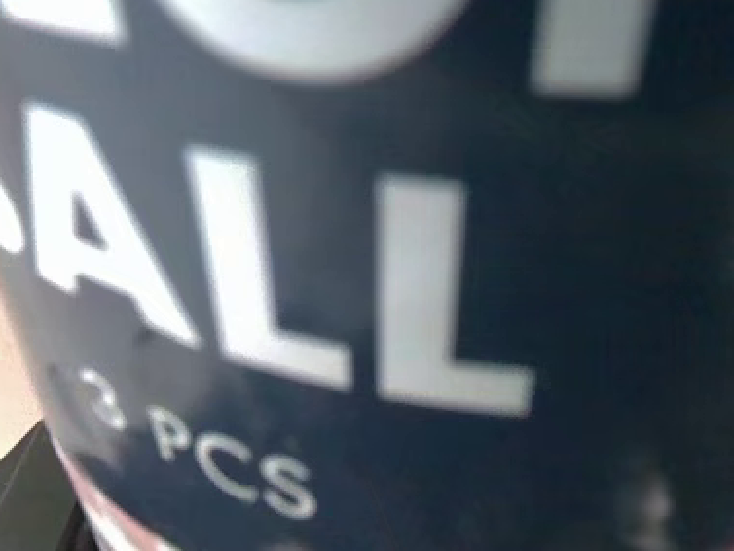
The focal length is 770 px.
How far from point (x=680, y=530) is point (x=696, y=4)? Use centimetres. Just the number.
3.1
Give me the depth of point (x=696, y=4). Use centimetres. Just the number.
3.4
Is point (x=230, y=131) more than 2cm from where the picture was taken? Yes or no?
yes
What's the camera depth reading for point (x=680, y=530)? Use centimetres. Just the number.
4.7
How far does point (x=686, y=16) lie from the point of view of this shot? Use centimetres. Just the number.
3.4
